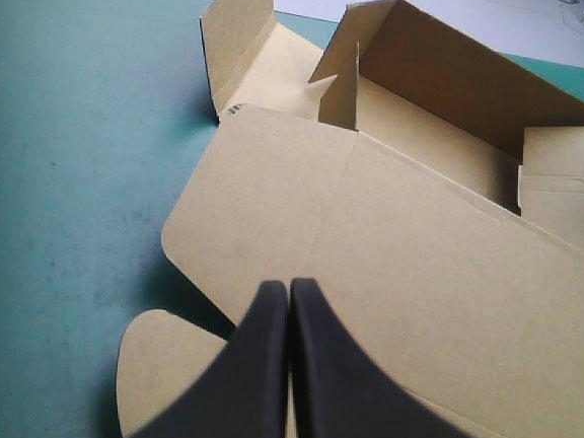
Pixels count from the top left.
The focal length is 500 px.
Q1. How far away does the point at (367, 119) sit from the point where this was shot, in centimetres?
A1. 52.7 centimetres

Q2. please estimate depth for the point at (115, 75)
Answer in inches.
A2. 17.2 inches

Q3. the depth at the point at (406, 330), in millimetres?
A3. 284 millimetres

